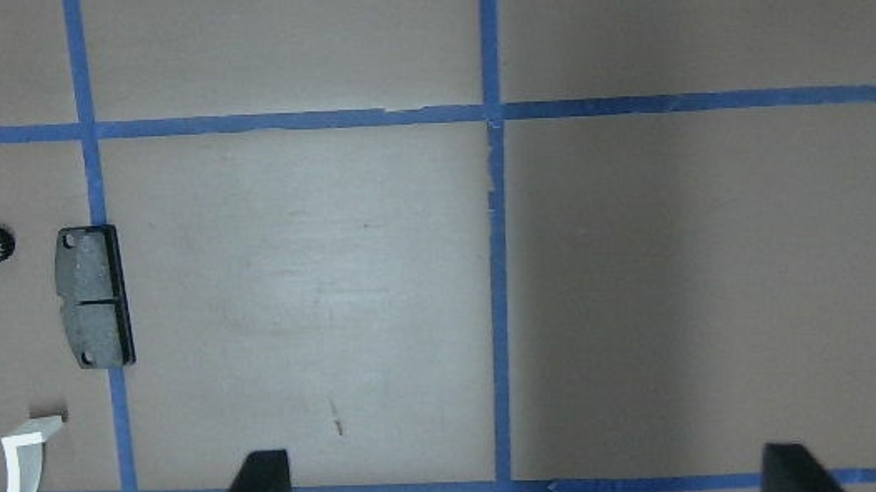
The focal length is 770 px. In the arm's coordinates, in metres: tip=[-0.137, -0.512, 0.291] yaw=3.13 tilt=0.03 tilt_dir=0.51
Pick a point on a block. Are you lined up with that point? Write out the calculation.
Block: at (97, 296)
Going straight down, the gripper lands at: (498, 218)
Offset right in the picture ≈ -0.241 m
Offset up in the picture ≈ -0.042 m
Picture right, in the arm's axes = (cos(yaw), sin(yaw)) = (cos(3.13), sin(3.13)) = (-1.000, 0.012)
Picture up, in the arm's axes = (-sin(yaw), cos(yaw)) = (-0.012, -1.000)
Move = offset right × picture right + offset up × picture up = -0.241 × (-1.000, 0.012) + (-0.042) × (-0.012, -1.000) = (0.242, 0.039) m
Target = tip + move = (-0.137, -0.512) + (0.242, 0.039) = (0.105, -0.473) m
Length of the move = √(0.242² + 0.039²) = 0.245 m
Lined up (within 0.02 m)? 0.245 ≥ 0.02, so no
